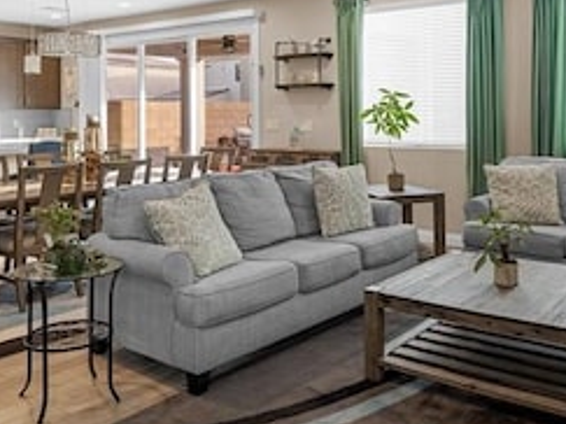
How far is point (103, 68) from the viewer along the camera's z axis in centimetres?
961

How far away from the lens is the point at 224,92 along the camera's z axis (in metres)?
8.33

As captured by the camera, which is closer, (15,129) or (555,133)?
(555,133)

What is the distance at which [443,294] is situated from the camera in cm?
321

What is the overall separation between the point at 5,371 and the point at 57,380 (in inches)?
14.0

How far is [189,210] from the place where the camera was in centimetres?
362

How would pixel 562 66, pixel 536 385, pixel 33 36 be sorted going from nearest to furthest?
pixel 536 385 < pixel 562 66 < pixel 33 36

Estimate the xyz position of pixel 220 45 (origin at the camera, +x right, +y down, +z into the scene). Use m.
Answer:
(-0.77, -2.11, 8.28)

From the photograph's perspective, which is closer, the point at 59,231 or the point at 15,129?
the point at 59,231

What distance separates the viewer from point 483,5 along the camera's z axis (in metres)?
5.67

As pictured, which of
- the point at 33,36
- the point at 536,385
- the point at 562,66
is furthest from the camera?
the point at 33,36

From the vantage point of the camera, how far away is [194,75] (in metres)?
8.61

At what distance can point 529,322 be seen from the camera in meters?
2.83

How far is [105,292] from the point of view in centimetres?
407

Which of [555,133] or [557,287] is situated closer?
[557,287]

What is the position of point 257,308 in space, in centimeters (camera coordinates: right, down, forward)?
(-11, 45, 351)

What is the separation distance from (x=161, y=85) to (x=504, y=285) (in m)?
6.77

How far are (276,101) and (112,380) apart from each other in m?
4.64

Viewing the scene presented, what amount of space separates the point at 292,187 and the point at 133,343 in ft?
4.82

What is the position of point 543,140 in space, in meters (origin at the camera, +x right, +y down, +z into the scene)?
(2.18, -0.60, 5.45)

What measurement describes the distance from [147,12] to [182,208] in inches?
237

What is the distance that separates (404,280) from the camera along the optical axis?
346 centimetres

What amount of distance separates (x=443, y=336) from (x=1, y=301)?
3113 mm
